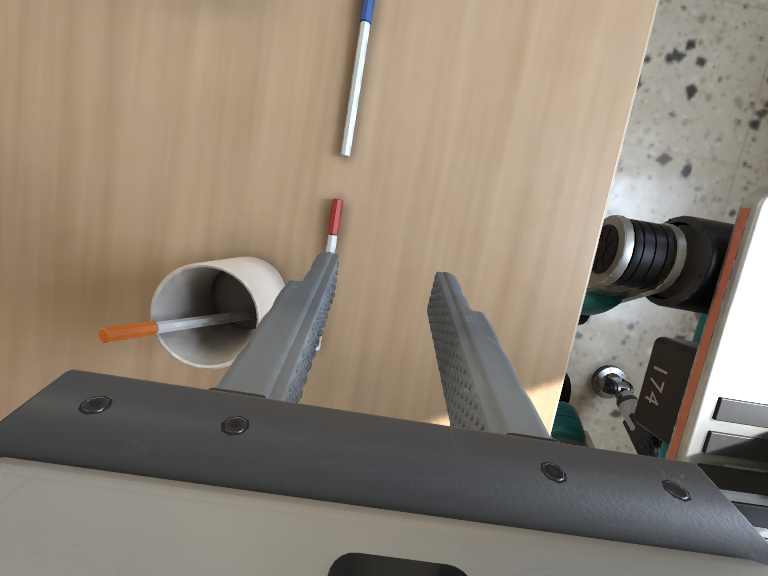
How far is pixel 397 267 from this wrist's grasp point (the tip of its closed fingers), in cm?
16.0

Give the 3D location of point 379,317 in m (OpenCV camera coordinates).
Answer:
(-0.004, 0.028, 0.373)

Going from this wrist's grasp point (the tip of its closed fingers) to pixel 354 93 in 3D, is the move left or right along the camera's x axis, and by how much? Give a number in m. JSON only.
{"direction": "left", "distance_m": 0.026}

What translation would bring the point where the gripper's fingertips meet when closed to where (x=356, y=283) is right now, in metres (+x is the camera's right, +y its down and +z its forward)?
(-0.026, -0.002, 0.160)

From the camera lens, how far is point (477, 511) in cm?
6.2

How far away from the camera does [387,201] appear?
0.358m

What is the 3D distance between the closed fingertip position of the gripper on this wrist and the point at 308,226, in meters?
0.174

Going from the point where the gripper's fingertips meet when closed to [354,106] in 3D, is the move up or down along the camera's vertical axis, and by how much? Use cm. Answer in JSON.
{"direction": "up", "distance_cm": 15.4}

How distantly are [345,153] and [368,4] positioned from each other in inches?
4.75

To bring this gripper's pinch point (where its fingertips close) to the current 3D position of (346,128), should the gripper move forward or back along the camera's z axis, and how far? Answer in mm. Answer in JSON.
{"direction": "forward", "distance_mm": 131}

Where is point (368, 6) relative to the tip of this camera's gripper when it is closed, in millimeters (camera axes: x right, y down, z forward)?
(-13, -232, 116)

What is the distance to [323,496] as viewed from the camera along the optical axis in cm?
6.1

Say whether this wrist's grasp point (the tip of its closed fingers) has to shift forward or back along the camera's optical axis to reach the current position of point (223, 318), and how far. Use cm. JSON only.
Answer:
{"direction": "forward", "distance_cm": 10.3}

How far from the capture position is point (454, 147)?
1.158ft

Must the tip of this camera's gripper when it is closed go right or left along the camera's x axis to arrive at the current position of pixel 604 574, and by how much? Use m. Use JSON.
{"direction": "right", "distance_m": 0.031}

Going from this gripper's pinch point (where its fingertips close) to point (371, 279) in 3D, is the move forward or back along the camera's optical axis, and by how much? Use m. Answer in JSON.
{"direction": "forward", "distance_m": 0.160}

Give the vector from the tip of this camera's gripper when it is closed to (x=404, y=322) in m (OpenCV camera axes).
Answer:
(0.020, 0.036, 0.167)

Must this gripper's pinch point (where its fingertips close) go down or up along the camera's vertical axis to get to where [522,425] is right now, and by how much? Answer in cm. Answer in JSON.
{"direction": "down", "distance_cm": 3.8}
